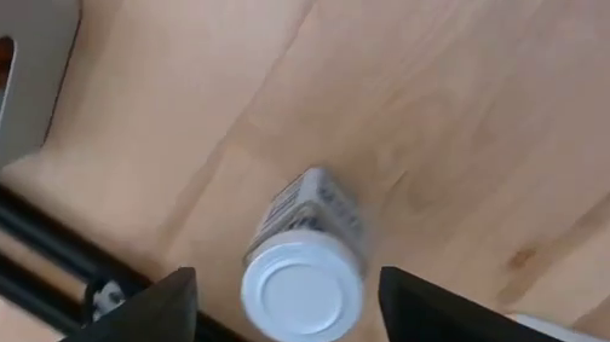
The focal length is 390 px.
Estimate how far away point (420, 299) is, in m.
0.08
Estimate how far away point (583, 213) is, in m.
0.21
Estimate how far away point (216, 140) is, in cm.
23.9
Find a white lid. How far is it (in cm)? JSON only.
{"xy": [303, 285], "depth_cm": 14.6}
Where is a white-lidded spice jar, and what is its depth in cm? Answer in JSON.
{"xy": [306, 255], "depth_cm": 14.3}
